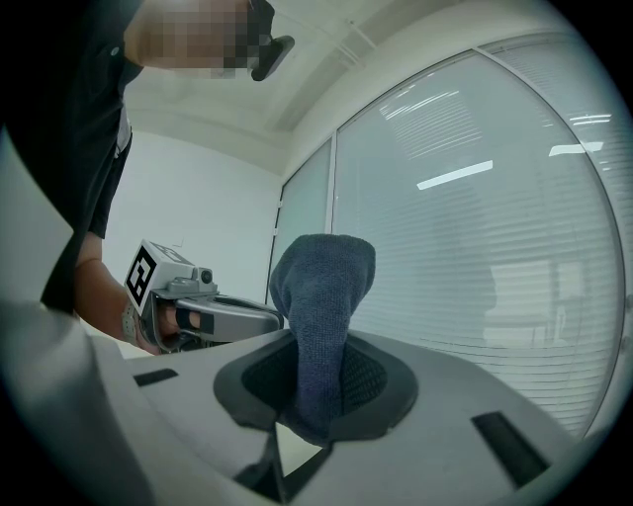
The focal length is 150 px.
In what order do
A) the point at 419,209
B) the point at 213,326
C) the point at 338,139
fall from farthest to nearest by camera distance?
1. the point at 338,139
2. the point at 419,209
3. the point at 213,326

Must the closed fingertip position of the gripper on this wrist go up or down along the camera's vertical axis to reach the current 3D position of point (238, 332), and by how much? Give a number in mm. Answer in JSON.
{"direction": "down", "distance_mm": 20}

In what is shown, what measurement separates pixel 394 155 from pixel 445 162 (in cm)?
22.9

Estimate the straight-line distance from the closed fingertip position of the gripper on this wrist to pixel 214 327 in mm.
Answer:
87

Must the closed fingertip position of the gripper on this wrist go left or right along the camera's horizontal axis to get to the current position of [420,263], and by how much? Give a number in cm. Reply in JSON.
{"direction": "right", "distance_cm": 32.3}

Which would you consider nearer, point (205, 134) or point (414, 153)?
point (414, 153)

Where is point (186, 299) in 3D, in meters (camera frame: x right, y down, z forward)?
(-0.131, 0.047, 0.116)

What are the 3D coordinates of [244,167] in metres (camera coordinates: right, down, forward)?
(-0.810, -0.951, 1.424)

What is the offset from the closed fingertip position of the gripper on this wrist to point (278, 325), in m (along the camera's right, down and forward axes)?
(-0.031, 0.017, 0.026)

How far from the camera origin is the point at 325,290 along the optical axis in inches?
3.25

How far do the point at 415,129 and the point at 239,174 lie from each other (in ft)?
5.245

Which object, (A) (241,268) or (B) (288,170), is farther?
(B) (288,170)

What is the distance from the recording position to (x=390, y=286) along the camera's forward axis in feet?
1.567

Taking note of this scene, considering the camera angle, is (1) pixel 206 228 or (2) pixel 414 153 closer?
(2) pixel 414 153

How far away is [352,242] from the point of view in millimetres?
99

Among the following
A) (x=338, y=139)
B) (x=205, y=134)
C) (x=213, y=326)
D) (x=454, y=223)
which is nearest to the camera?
(x=213, y=326)

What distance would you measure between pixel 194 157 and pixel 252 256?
1.212 m

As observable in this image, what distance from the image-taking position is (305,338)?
0.073 metres

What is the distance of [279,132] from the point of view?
1.753m

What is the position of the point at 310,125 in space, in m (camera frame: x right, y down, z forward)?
(-0.089, -1.464, 1.391)

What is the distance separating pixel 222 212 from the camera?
1.266 m

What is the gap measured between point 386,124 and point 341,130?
414 mm

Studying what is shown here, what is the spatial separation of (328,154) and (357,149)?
1.001 feet

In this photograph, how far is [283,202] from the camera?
1542 millimetres

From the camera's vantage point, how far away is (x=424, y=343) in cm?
34.1

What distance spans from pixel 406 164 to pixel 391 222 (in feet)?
0.806

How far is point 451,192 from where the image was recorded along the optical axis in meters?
0.343
